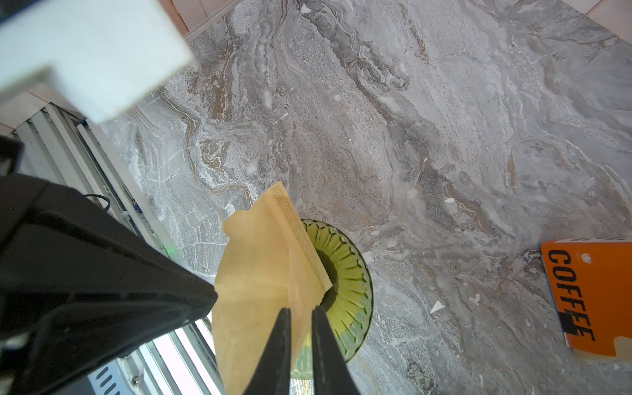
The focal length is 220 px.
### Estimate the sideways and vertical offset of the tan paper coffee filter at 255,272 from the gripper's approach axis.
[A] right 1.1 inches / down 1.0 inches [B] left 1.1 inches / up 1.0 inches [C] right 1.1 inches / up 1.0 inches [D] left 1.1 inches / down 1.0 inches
[D] left 1.1 inches / down 1.0 inches

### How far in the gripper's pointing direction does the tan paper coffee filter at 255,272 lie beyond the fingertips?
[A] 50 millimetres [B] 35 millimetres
[A] 50 millimetres

